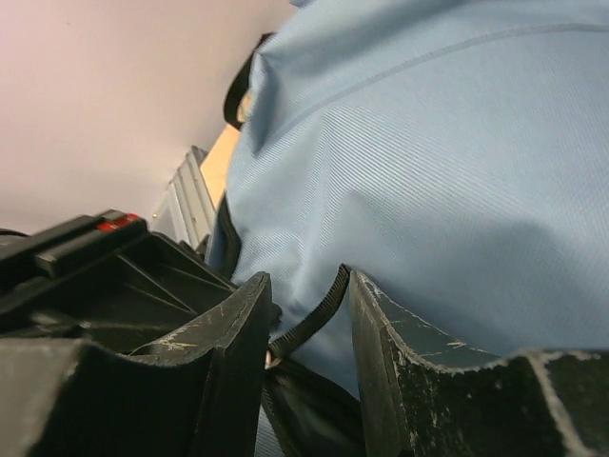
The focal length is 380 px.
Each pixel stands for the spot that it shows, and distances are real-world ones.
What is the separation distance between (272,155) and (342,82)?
0.050 metres

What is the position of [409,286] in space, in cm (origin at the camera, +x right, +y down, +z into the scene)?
(3.4, 1.8, 13.1)

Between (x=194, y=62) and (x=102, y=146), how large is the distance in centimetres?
18.9

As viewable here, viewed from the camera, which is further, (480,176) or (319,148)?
(319,148)

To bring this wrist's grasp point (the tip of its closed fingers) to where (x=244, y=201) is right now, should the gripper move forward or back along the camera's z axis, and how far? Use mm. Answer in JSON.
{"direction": "forward", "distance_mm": 61}

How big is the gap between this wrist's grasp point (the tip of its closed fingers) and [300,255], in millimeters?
34

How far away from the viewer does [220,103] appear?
58.5cm

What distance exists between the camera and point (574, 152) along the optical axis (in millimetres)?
99

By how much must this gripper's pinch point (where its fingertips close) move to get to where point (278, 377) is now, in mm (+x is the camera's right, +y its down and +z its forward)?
(-12, 40, 1)

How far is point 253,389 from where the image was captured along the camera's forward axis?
0.347ft

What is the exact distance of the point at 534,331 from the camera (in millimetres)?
102

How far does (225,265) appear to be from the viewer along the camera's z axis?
214mm

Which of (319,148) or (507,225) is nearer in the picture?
(507,225)

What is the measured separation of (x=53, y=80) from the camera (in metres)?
0.478

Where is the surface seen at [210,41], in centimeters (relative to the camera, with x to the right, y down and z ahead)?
(-14.2, -27.0, 51.9)

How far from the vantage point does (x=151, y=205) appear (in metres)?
0.663

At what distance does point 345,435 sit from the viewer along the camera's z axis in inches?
5.44

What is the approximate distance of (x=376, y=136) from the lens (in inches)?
5.77

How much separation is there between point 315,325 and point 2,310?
11.6 cm

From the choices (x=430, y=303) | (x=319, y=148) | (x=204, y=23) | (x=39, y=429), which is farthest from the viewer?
(x=204, y=23)

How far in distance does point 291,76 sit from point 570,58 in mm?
123

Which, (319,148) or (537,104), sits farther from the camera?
(319,148)

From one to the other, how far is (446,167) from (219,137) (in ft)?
1.838

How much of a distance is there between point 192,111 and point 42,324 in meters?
0.498

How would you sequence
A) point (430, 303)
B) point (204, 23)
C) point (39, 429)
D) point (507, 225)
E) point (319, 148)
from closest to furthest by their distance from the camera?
point (39, 429) → point (507, 225) → point (430, 303) → point (319, 148) → point (204, 23)

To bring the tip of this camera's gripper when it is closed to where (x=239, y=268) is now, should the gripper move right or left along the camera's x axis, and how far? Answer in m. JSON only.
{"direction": "left", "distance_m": 0.040}

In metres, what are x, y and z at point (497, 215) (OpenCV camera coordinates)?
(0.052, -0.005, 0.104)
